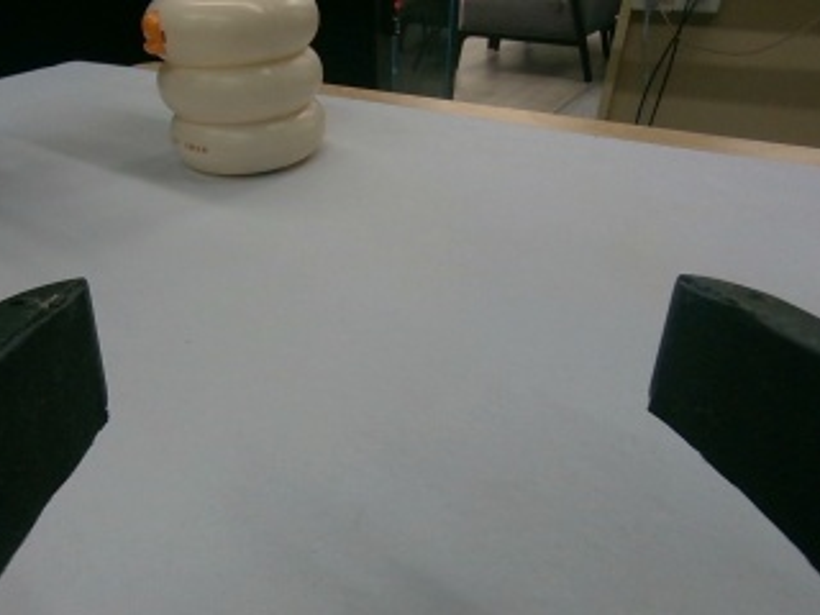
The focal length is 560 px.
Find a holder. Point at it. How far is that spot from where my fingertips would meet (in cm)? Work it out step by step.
Where the fingertips would meet: pixel (381, 339), depth ≈ 11.2 cm
Holder: pixel (237, 78), depth ≈ 31.2 cm
Forward = object depth − fingertip depth = 31.2 − 11.2 = 20.0 cm
Right of the fingertips ≈ -6.5 cm
Down from the fingertips ≈ -13.5 cm
Distance = √(forward² + right² + down²) = √(20.0² + (-6.5)² + (-13.5)²) = 25.0 cm
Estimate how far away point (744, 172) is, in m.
0.320
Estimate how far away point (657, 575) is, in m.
0.134
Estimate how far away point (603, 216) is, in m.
0.286
